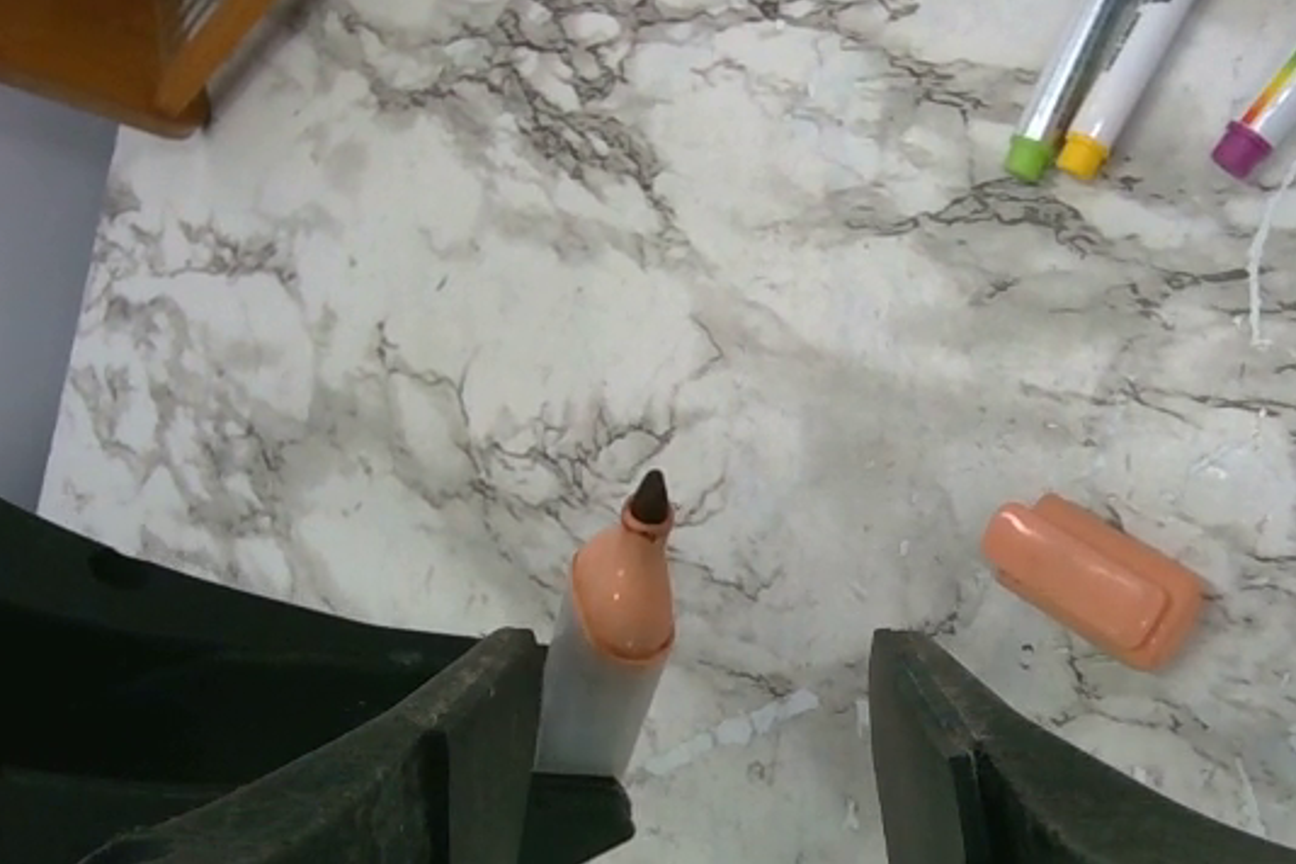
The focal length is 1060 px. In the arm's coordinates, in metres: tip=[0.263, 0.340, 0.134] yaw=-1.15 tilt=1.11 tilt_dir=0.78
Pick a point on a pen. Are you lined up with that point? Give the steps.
Pen: at (1236, 156)
Going straight down, the gripper lands at: (1016, 648)
Error right in the image ≈ 0.056 m
Error up in the image ≈ 0.101 m
Image right, in the arm's axes = (cos(yaw), sin(yaw)) = (cos(-1.15), sin(-1.15)) = (0.408, -0.913)
Image up, in the arm's axes = (-sin(yaw), cos(yaw)) = (0.913, 0.408)
Move = error right × image right + error up × image up = 0.056 × (0.408, -0.913) + 0.101 × (0.913, 0.408) = (0.115, -0.010) m
Target = tip + move = (0.263, 0.340) + (0.115, -0.010) = (0.378, 0.330) m
Length of the move = √(0.115² + (-0.010)²) = 0.115 m
Lined up (within 0.02 m)? 0.115 ≥ 0.02, so no
